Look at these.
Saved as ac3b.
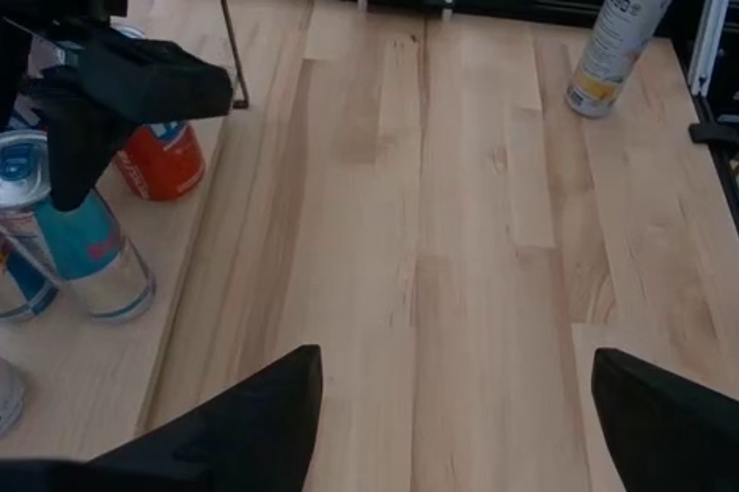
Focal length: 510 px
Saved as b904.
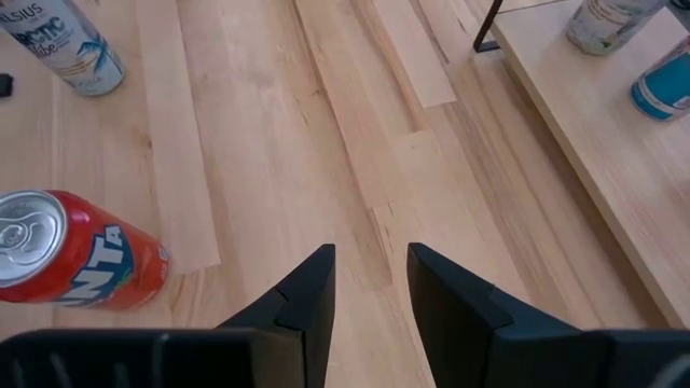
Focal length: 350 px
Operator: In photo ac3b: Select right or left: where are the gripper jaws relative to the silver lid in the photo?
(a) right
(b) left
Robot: (a) right
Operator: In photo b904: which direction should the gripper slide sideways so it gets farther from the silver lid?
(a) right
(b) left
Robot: (a) right
